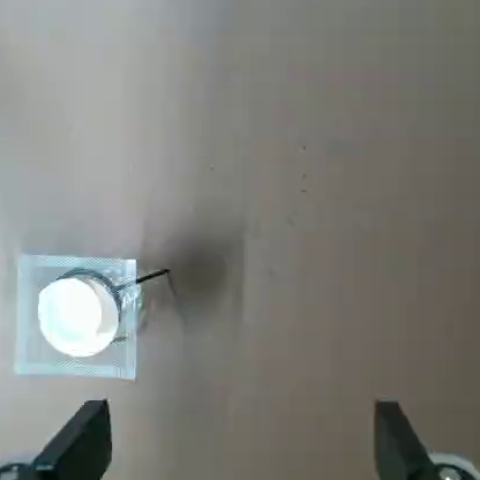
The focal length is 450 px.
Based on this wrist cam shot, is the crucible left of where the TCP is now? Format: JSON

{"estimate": true}

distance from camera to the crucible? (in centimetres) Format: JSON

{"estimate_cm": 45.2}

